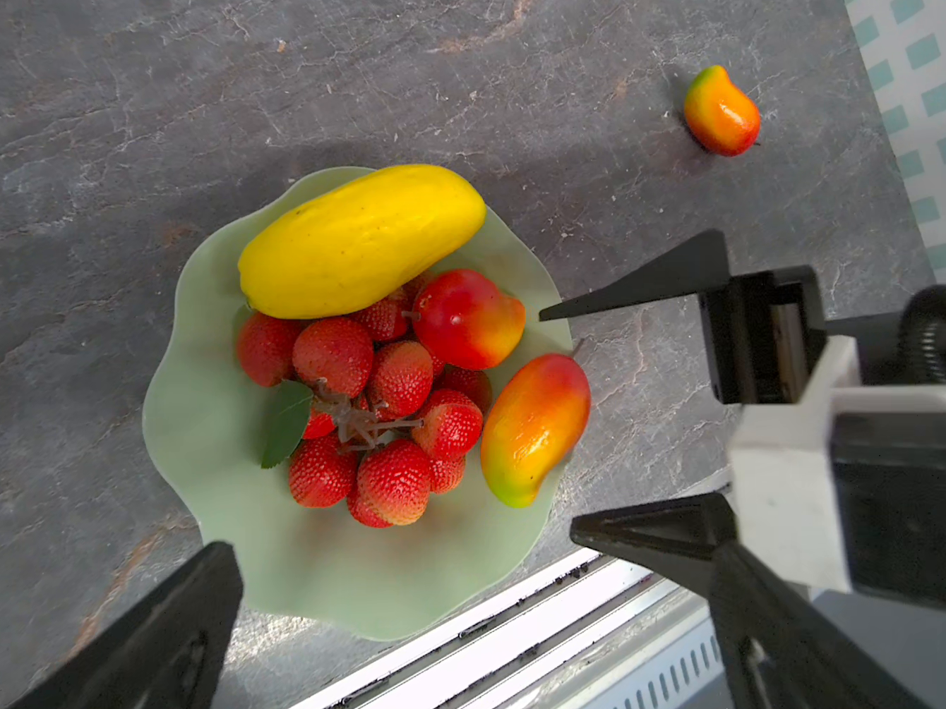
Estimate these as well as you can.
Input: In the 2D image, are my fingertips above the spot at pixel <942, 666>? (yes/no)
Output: yes
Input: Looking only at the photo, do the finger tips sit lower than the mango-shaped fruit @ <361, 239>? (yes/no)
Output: yes
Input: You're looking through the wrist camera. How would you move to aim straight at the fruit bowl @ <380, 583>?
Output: 0.045 m left / 0.144 m down
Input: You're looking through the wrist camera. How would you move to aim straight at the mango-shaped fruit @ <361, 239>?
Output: 0.047 m left / 0.015 m up
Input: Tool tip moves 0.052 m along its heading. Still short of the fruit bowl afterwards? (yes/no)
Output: yes
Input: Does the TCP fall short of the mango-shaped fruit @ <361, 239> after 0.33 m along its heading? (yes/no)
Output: no
